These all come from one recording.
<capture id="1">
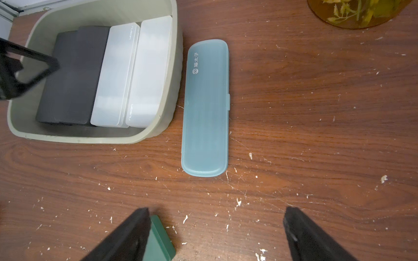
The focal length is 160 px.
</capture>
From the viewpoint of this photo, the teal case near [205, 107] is 26.6 cm away.
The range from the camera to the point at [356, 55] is 24.3 cm.
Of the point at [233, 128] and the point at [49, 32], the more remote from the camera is the point at [49, 32].
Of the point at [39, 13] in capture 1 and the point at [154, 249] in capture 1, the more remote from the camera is the point at [39, 13] in capture 1.
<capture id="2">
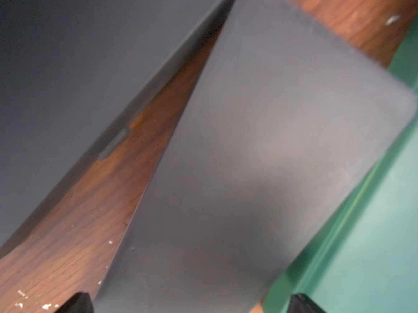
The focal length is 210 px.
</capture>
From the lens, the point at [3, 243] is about 8.5 cm away.
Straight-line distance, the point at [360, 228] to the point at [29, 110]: 14.0 cm.
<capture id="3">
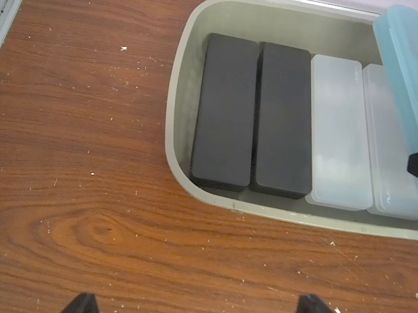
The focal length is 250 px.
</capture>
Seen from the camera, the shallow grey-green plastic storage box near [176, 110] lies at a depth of 26.9 cm.
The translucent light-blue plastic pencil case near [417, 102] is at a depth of 23.6 cm.
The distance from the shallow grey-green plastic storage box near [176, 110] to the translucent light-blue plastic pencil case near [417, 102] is 22.8 cm.
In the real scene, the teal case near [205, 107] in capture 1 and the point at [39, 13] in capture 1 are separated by 62.2 cm, point to point.
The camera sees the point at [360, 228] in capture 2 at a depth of 9.3 cm.
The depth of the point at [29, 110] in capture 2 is 7.4 cm.
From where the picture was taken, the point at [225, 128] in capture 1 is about 25.5 cm away.
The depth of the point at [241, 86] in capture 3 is 31.9 cm.
